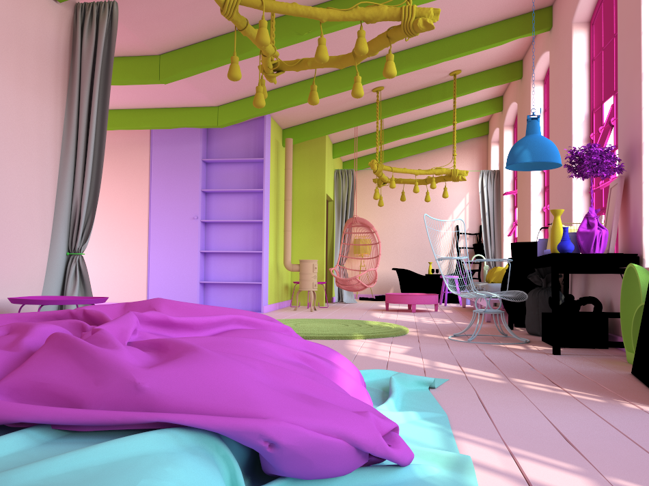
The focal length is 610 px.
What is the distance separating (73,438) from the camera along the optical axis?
58.1 inches

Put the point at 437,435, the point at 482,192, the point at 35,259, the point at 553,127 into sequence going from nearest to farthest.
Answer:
the point at 437,435 < the point at 35,259 < the point at 553,127 < the point at 482,192

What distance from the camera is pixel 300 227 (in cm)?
1128

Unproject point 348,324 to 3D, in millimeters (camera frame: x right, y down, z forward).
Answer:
(269, 908, 6735)

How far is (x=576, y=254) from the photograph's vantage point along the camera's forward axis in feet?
16.0

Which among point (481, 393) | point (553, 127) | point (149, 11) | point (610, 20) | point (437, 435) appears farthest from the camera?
point (553, 127)

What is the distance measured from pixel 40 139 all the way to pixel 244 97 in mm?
4319

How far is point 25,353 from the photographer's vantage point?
73.0 inches

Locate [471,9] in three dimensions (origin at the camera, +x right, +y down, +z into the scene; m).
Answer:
(1.78, -2.83, 7.41)

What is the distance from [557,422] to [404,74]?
289 inches

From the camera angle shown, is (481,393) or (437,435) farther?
(481,393)

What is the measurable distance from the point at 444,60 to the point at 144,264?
210 inches

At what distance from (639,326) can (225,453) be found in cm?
360

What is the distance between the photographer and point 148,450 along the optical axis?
1.40 metres

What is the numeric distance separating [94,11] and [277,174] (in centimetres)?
542

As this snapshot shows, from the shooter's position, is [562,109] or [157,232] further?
[157,232]

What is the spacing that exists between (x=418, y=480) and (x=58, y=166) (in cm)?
383

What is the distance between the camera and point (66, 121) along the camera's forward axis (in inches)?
185

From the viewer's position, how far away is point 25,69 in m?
4.21

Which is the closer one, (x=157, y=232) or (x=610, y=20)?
(x=610, y=20)

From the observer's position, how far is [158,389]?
5.02ft

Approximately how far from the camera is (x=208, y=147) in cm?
954

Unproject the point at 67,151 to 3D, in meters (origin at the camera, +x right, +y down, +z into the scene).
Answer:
(-1.98, -0.71, 4.64)
